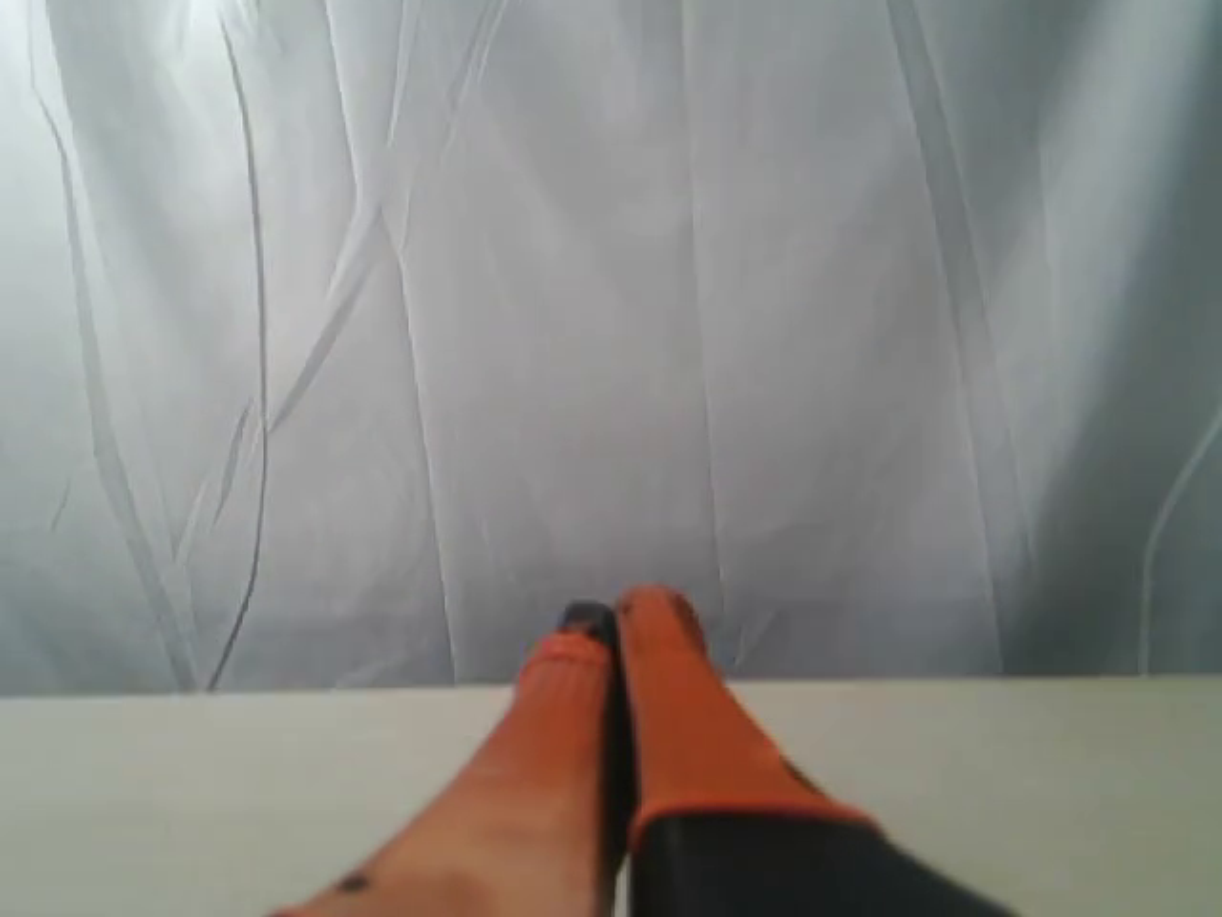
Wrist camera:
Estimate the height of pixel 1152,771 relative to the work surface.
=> 0 centimetres.
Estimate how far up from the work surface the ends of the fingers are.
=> 27 centimetres.
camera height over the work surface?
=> 32 centimetres.
